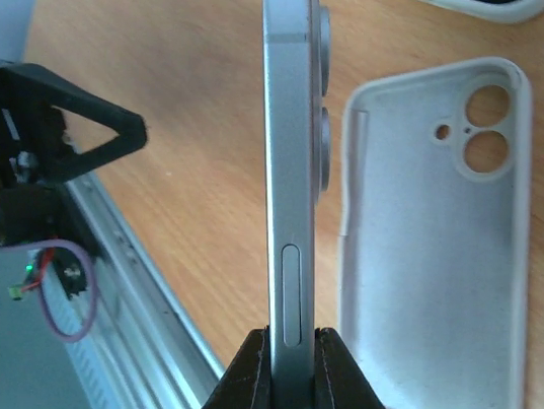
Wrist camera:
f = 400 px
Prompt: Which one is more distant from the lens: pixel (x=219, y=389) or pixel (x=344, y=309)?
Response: pixel (x=344, y=309)

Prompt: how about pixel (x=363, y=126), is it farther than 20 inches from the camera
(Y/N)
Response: N

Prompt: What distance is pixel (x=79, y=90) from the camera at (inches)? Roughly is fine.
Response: about 8 inches

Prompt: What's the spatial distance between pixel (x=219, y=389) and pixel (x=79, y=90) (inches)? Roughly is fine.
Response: about 8 inches

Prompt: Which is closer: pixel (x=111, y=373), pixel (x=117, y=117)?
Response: pixel (x=117, y=117)

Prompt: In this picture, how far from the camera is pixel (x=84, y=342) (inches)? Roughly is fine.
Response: about 15 inches

